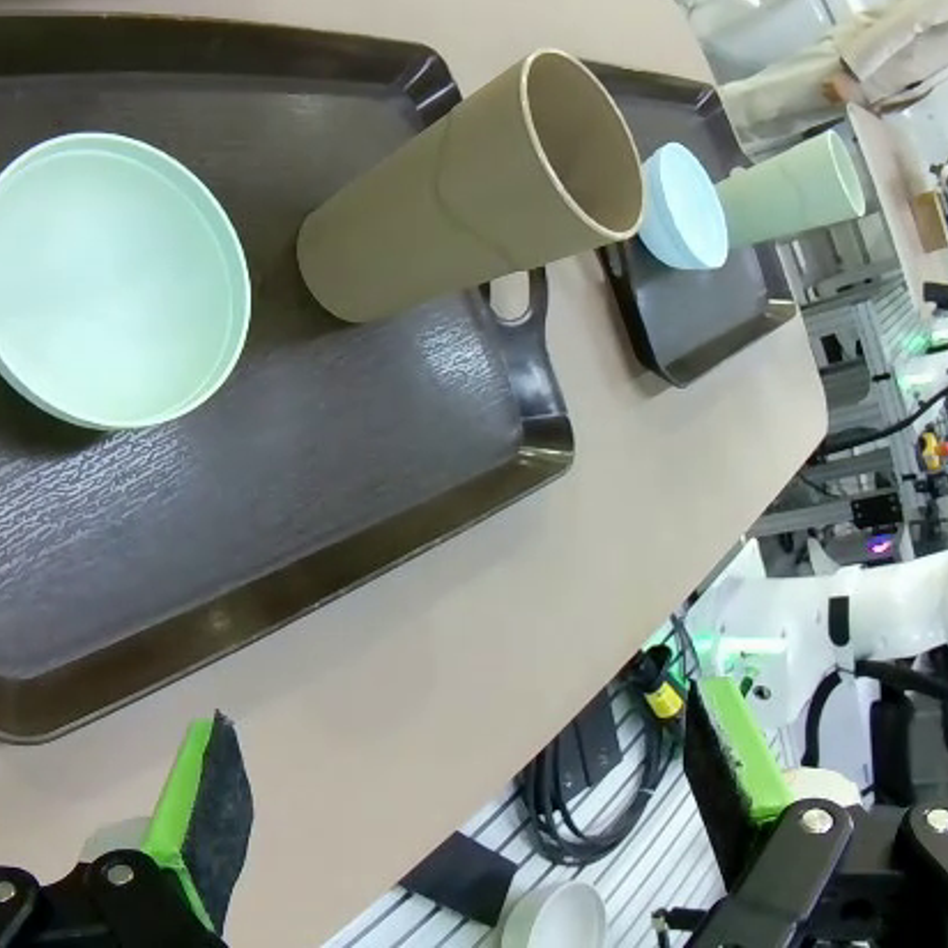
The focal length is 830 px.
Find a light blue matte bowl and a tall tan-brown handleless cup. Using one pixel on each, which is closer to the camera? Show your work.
Light blue matte bowl: pixel (682, 228), depth ≈ 68.6 cm
Tall tan-brown handleless cup: pixel (523, 178), depth ≈ 32.9 cm
Comparison: 32.9 < 68.6
Answer: tall tan-brown handleless cup
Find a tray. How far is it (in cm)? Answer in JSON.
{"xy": [79, 567], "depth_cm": 31.4}
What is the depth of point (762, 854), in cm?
9.1
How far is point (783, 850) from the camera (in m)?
0.091
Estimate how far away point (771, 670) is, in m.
0.898
